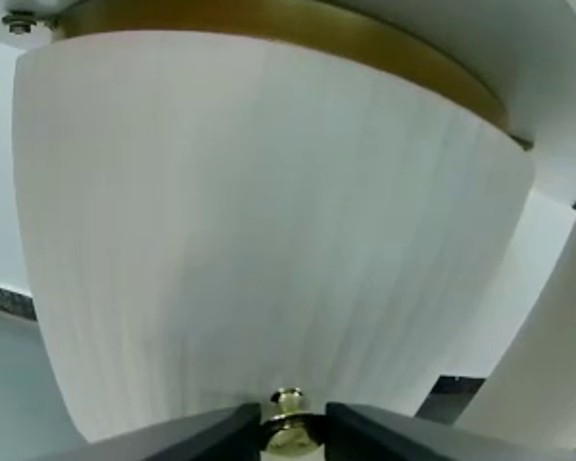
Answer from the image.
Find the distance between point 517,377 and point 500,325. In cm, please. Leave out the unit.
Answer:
32.3
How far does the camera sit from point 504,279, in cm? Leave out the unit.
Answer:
70.6
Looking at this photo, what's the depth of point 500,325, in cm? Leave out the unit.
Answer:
77.0
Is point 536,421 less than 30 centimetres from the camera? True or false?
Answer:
False
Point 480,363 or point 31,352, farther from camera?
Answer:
point 480,363
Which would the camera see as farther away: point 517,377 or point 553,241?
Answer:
point 553,241
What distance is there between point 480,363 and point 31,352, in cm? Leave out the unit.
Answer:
152.7
